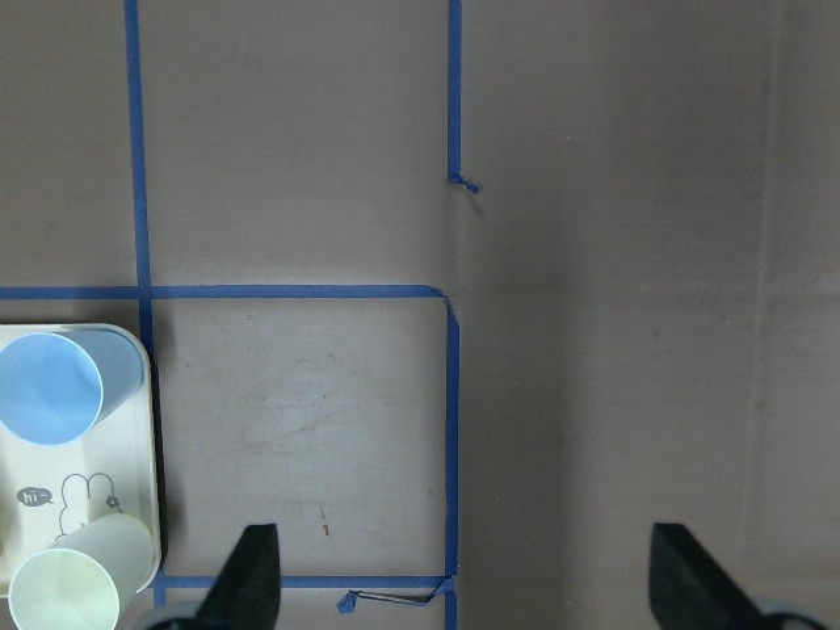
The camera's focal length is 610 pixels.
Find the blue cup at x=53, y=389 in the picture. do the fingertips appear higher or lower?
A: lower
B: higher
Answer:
A
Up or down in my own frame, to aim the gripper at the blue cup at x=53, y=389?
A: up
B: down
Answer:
B
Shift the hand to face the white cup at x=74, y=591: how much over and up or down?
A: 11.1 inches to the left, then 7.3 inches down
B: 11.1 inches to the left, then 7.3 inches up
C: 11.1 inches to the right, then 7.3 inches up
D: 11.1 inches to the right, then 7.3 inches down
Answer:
A
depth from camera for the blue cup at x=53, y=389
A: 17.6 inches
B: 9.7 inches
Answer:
A
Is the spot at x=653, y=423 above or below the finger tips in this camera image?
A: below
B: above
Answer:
B
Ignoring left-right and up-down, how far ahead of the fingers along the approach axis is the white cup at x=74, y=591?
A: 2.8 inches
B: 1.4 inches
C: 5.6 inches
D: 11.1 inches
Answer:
D
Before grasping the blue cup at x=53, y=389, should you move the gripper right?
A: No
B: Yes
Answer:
A
